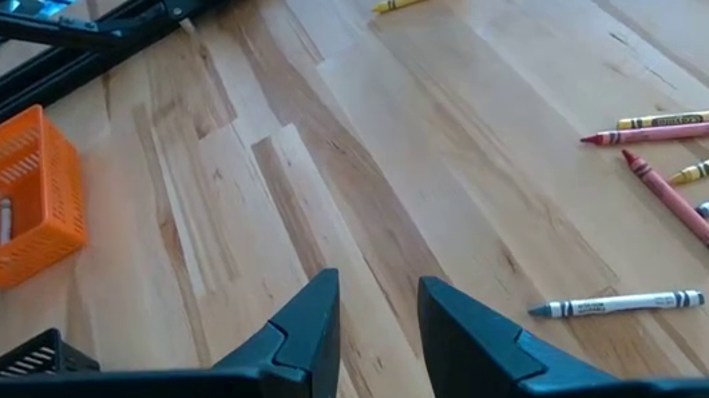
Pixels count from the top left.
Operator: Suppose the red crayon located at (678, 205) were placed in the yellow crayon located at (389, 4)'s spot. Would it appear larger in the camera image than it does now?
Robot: no
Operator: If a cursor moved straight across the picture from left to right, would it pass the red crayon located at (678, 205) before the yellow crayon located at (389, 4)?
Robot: no
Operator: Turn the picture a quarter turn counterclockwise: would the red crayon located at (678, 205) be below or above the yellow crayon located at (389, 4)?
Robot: above
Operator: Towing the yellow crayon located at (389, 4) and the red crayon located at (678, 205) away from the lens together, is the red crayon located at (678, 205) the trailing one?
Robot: yes
